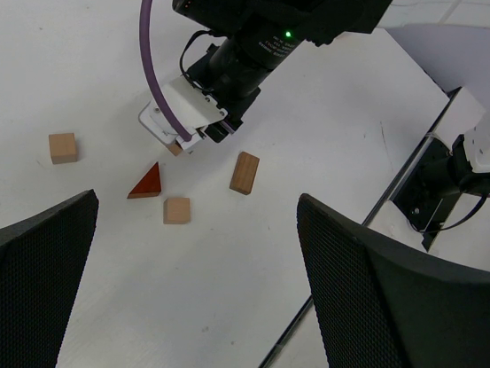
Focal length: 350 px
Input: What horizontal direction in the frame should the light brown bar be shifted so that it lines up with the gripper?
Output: left
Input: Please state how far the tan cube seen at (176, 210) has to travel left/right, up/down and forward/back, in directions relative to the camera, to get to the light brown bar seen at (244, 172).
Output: right: 9.4 centimetres / up: 4.6 centimetres / forward: 6.7 centimetres
